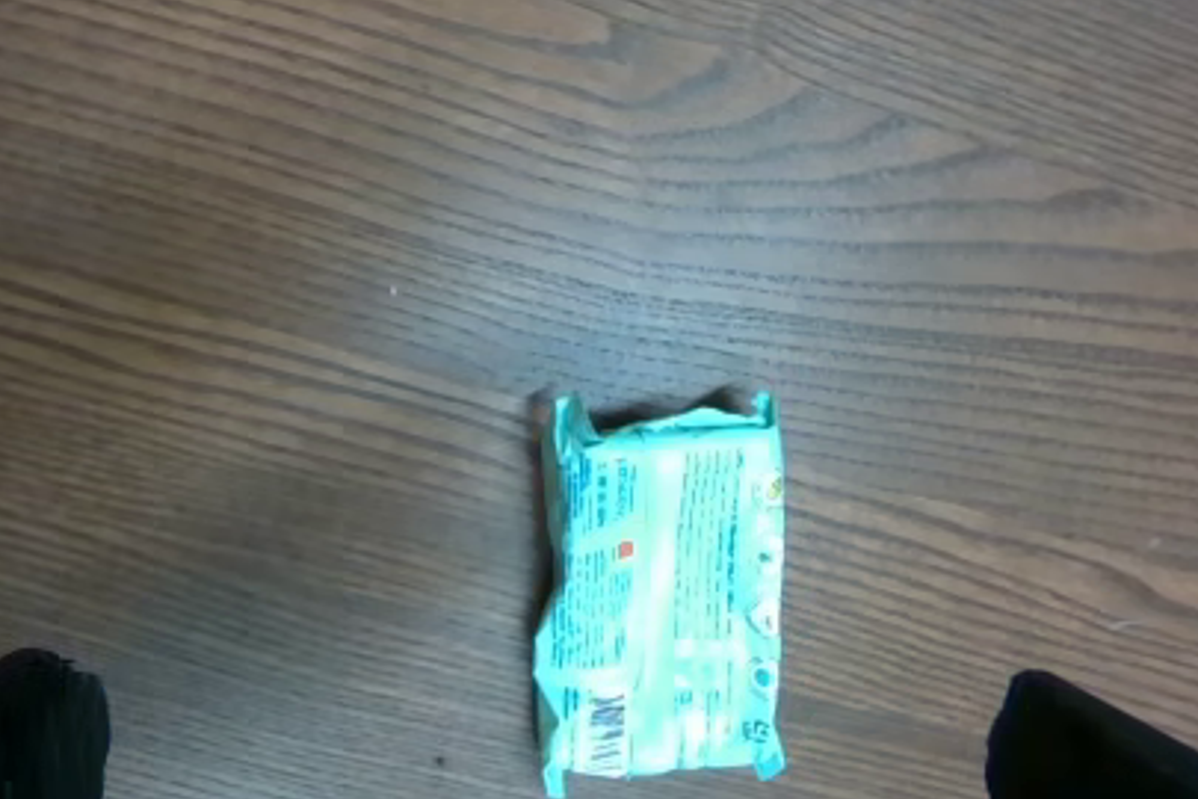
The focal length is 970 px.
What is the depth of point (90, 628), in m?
0.288
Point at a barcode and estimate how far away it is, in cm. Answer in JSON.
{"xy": [607, 750], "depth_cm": 29.2}
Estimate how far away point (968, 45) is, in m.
0.319
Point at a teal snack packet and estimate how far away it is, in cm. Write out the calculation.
Pixel: (661, 631)
Edge pixels: (659, 421), (659, 773)
Size in pixels = 773 - 421 = 352 px
Real size ≈ 10.9 cm
Depth = focal length · real size / size in pixels = 970 · 10.9 / 352 = 30.0 cm
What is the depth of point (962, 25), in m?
0.318
